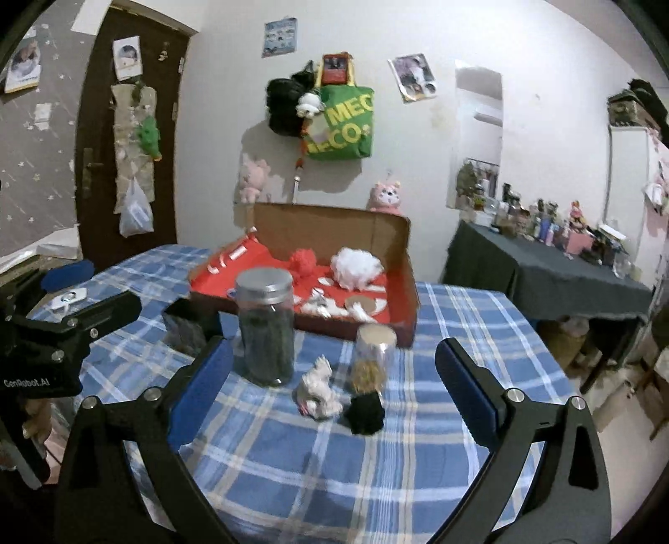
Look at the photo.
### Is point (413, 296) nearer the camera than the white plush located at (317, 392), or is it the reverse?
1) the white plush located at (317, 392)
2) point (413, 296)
1)

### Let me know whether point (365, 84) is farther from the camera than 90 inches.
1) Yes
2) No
2)

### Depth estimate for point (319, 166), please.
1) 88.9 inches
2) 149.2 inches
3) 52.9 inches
3)

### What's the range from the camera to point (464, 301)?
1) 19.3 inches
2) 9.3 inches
1)

